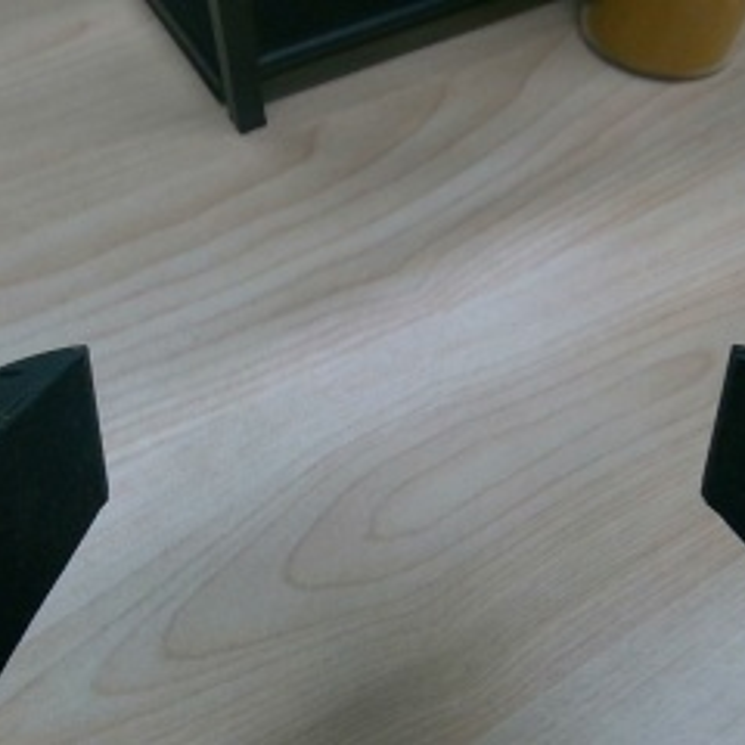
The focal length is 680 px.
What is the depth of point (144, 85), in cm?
20.0
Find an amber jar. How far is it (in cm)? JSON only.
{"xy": [662, 38], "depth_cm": 20.0}
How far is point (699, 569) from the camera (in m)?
0.125
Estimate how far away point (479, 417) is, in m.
0.141
